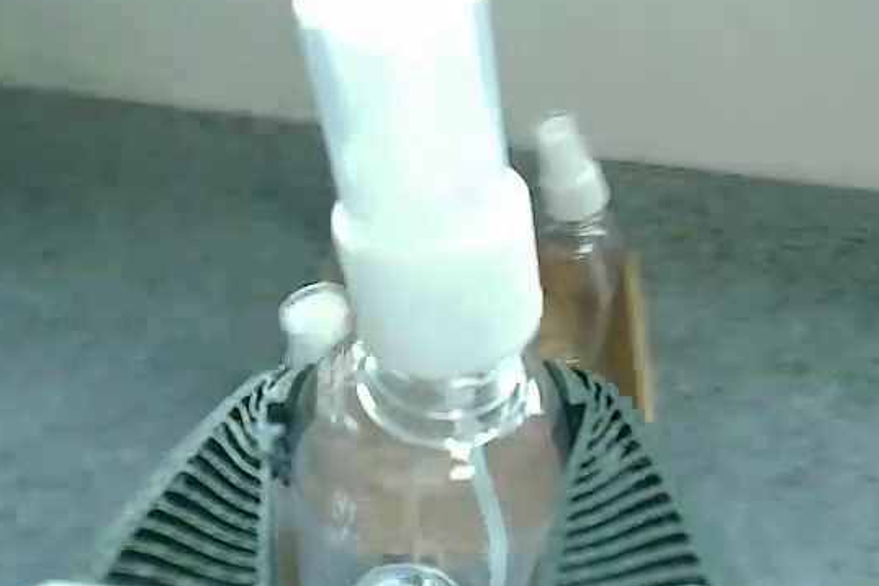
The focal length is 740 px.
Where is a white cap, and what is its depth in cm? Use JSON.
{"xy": [575, 190], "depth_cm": 28.6}
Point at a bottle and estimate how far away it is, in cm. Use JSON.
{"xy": [426, 488], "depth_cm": 10.0}
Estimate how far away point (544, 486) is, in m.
0.101
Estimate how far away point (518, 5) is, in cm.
42.9
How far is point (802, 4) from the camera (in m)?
0.397
